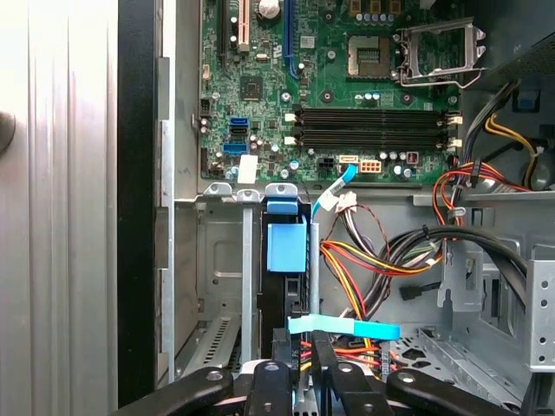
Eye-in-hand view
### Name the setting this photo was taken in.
Inside an open computer case

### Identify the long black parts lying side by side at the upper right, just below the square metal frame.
Memory slots

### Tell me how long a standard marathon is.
A standard marathon is 42.195 kilometres long, or about 26.2 miles.

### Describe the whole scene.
A desktop computer lies open, with a green motherboard at the top and bundles of black, red, yellow and orange cables on the right. Bare metal framework fills the lower part, with blue plastic pieces near the middle. Black gripper parts reach in from the bottom edge.

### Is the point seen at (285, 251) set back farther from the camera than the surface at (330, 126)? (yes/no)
no

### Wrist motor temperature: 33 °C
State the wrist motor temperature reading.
33 °C

